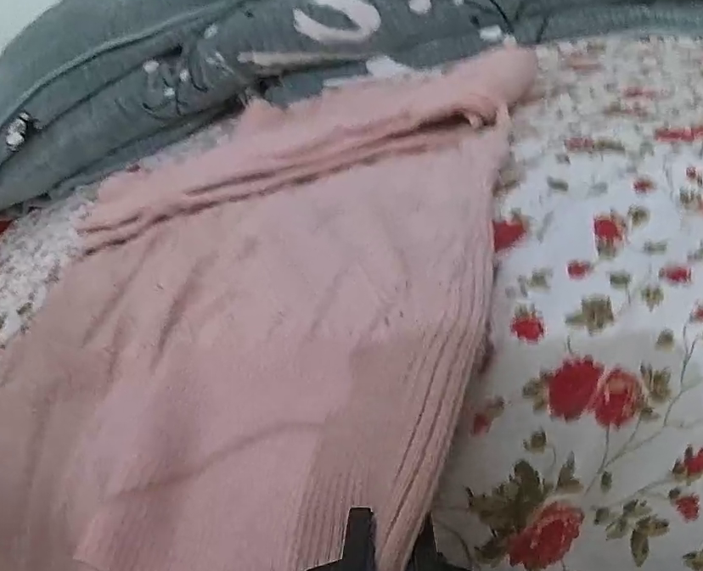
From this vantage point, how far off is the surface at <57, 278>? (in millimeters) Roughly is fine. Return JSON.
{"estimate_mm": 435}

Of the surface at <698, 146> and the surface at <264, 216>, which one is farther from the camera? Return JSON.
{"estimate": "surface at <264, 216>"}

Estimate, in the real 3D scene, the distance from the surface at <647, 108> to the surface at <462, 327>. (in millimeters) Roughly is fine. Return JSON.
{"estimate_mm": 239}

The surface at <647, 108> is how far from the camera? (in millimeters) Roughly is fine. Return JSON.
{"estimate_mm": 291}

